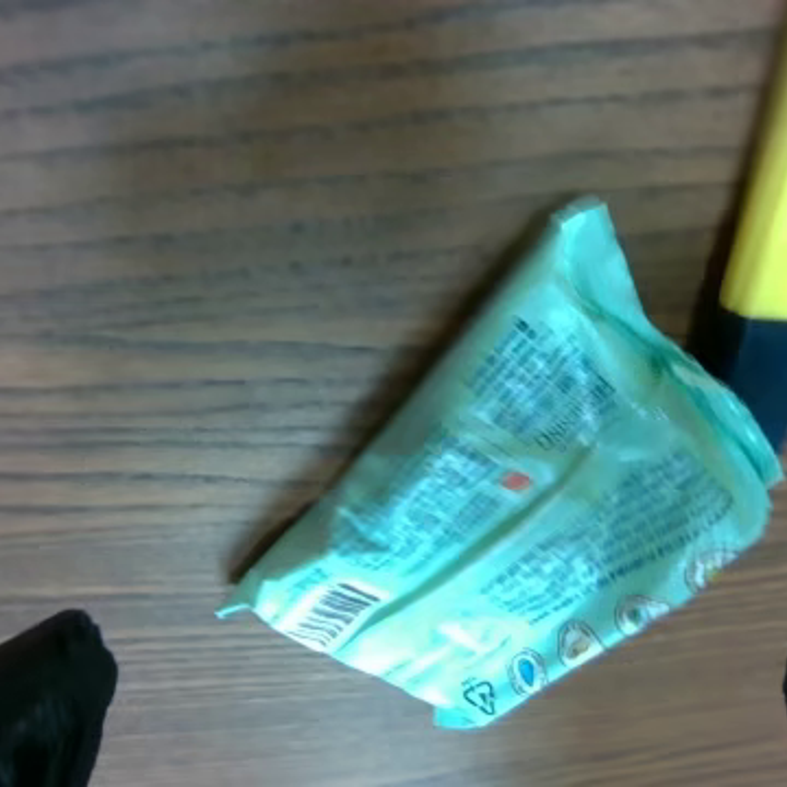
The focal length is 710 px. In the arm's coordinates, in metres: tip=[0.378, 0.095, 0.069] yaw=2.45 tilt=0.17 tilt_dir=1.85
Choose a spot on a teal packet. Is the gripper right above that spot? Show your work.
Teal packet: pixel (549, 501)
Where the gripper would land: (411, 407)
Offset right in the picture: about 0.027 m
Offset up in the picture: about -0.015 m
Picture right, in the arm's axes = (cos(yaw), sin(yaw)) = (cos(2.45), sin(2.45)) = (-0.770, 0.638)
Picture up, in the arm's axes = (-sin(yaw), cos(yaw)) = (-0.638, -0.770)
Move = offset right * picture right + offset up * picture up = 0.027 * (-0.770, 0.638) + (-0.015) * (-0.638, -0.770) = (-0.011, 0.029) m
Goal = tip + move = (0.378, 0.095) + (-0.011, 0.029) = (0.367, 0.124) m
Length of the move = sqrt((-0.011)^2 + 0.029^2) = 0.031 m
Lined up (within 0.02 m)? 0.031 >= 0.02, so no
